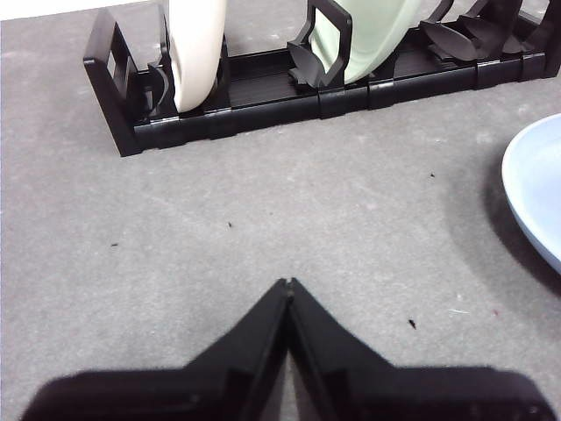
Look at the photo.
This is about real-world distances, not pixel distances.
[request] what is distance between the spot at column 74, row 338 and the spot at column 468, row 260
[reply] 0.220 meters
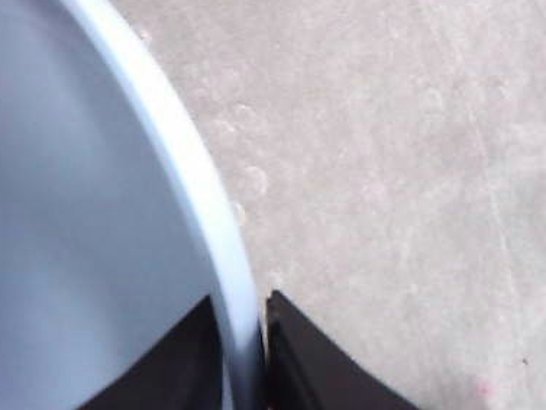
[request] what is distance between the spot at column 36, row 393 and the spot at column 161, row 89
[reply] 0.120 meters
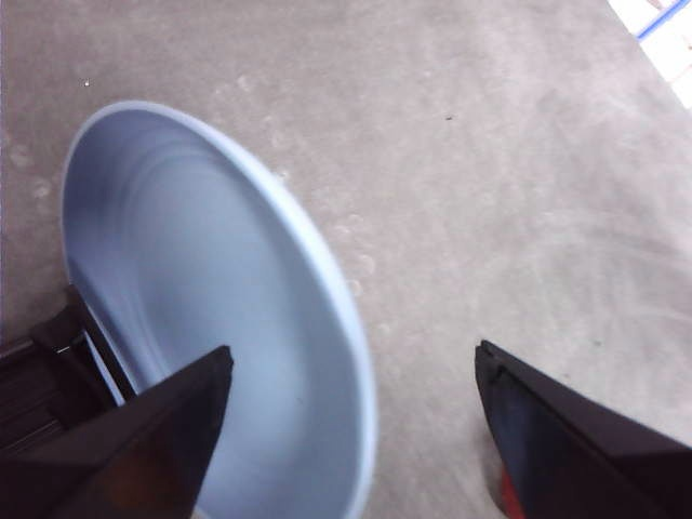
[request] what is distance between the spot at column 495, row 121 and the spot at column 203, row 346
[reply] 0.389 meters
